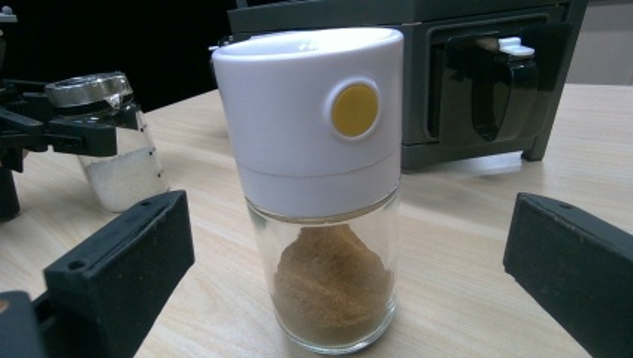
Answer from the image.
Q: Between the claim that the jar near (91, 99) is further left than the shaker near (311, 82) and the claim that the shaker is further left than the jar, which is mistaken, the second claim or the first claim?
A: The second claim
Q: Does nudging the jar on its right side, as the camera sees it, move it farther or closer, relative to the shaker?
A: Farther
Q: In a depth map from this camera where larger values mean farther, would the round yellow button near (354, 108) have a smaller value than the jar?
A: Yes
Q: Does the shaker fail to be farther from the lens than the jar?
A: Yes
